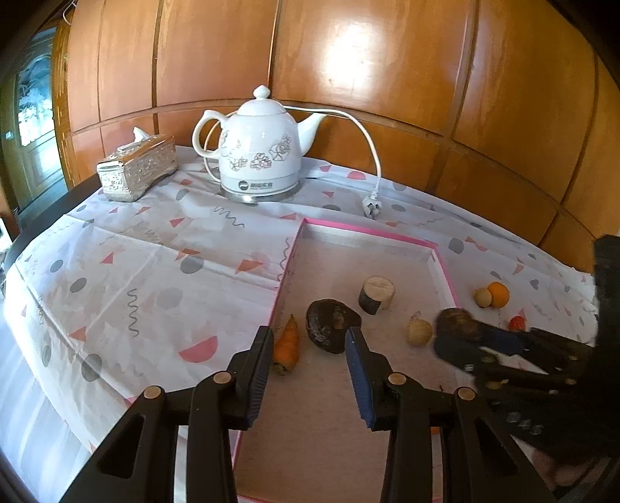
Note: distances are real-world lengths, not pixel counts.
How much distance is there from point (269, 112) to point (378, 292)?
310mm

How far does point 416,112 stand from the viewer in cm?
35.5

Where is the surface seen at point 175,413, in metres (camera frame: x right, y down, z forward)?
(-0.045, 0.049, 0.060)

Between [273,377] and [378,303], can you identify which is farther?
[378,303]

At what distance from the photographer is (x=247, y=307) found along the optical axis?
0.225 metres

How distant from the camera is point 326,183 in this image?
45.5 centimetres

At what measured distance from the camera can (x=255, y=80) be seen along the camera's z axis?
388mm

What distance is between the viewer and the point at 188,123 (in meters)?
0.488

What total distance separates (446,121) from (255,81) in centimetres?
40.9

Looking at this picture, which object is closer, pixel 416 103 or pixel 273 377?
pixel 273 377

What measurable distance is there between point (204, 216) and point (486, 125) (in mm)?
561

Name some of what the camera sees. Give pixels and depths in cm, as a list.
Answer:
- small carrot (288, 343): 17.9 cm
- patterned tablecloth (136, 271): 24.0 cm
- silver tissue box (136, 170): 34.8 cm
- white floral kettle (264, 155): 32.7 cm
- tray (364, 230): 29.8 cm
- cut white-and-dark cylinder (377, 295): 21.9 cm

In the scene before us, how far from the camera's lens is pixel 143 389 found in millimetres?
144

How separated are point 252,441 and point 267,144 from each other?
0.363 m

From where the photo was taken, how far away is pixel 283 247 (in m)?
0.293

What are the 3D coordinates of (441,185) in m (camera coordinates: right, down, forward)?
(0.291, -0.183, 0.435)

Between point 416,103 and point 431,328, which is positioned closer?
point 431,328

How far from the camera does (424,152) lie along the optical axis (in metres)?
0.405
